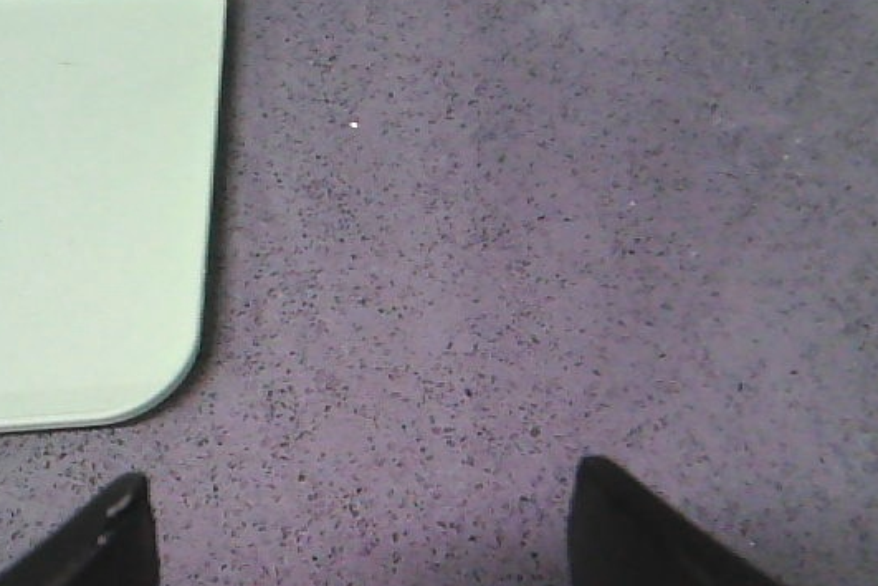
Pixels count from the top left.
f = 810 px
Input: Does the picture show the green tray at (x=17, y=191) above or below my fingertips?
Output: In the picture, the green tray at (x=17, y=191) is above the fingertips.
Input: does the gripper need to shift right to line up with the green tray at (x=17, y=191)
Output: no
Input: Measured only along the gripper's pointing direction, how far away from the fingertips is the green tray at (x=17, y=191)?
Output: 26 centimeters along the approach axis.
